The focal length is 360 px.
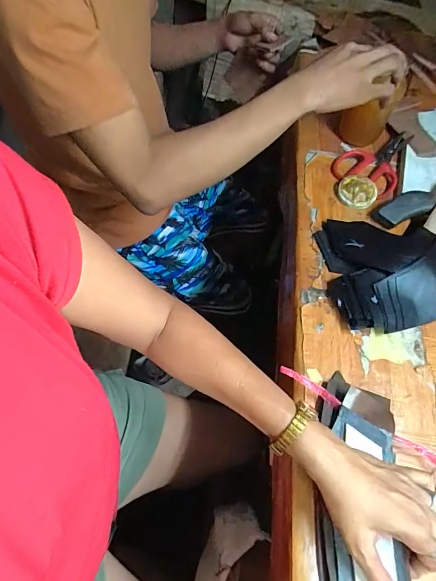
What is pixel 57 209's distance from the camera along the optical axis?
0.823 ft

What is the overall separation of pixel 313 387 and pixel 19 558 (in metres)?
0.293

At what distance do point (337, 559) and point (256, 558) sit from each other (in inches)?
7.34

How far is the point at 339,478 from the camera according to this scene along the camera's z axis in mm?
312

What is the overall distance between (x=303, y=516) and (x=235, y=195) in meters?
0.729

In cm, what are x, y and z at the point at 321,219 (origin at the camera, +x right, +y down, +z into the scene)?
(16.0, -11.0, 55.9)

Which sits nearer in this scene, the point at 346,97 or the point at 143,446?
the point at 346,97

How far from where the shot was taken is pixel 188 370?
37.7 cm

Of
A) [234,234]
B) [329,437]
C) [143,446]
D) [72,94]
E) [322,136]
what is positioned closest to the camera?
[329,437]

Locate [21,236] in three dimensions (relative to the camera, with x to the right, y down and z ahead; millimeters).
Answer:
(-118, -32, 218)

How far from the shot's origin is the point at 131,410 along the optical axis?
1.764 ft

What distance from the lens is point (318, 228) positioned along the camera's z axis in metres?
0.539

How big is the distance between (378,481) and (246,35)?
29.40 inches

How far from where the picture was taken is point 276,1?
97.8cm

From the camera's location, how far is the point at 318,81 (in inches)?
18.57

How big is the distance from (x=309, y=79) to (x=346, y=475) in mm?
463

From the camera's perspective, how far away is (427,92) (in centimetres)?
77.0

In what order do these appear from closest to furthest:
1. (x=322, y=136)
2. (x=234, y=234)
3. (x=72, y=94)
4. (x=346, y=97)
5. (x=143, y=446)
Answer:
(x=72, y=94) < (x=346, y=97) < (x=143, y=446) < (x=322, y=136) < (x=234, y=234)

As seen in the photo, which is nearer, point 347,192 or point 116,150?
point 116,150

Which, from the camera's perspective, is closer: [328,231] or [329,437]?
[329,437]

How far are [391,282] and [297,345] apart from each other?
0.486 ft

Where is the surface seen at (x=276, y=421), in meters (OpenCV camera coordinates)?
(0.055, 0.122, 0.340)

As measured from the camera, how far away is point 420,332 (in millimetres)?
464
